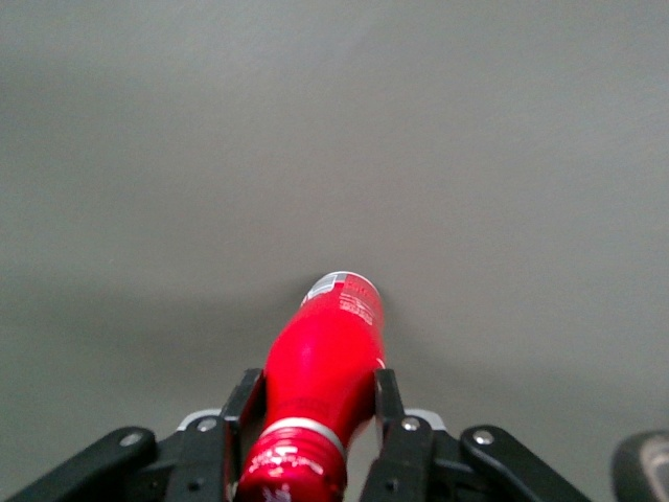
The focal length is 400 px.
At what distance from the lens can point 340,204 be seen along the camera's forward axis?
0.300m

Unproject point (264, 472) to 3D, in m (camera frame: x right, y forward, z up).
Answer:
(-0.018, 0.098, -0.054)

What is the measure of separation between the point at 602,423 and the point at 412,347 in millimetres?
163

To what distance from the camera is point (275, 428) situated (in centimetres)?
11.2

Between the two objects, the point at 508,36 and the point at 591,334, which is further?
the point at 591,334

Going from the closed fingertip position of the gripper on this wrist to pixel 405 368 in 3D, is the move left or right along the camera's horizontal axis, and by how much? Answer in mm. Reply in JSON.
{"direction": "right", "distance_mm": 61}

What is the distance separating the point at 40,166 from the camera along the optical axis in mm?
301

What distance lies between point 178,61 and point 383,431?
0.949 ft

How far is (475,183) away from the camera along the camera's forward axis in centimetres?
29.5

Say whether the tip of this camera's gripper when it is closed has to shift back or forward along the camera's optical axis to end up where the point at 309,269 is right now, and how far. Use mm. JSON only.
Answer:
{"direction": "forward", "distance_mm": 151}

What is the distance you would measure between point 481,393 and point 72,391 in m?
0.327

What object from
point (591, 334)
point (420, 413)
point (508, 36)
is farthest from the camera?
point (591, 334)

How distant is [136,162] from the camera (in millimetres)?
299

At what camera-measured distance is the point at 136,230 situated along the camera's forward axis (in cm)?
30.5

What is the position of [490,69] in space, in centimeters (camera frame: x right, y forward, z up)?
(10.8, 28.6, 13.0)

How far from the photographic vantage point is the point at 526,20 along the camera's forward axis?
281 mm

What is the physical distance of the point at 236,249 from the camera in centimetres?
30.5

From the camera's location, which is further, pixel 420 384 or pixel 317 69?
pixel 420 384

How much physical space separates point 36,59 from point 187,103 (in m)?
0.115

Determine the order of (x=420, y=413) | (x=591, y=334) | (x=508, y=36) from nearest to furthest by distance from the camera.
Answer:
1. (x=420, y=413)
2. (x=508, y=36)
3. (x=591, y=334)

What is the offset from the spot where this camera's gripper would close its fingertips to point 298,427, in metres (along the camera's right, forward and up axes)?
(-0.001, -0.045, 0.005)

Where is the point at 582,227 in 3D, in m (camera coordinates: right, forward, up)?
(0.181, 0.297, 0.018)

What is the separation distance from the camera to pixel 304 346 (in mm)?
146

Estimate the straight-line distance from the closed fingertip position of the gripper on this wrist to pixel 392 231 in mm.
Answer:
169

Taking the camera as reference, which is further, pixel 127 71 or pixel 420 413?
pixel 127 71

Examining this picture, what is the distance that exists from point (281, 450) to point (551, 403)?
287mm

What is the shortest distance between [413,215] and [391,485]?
23.8 cm
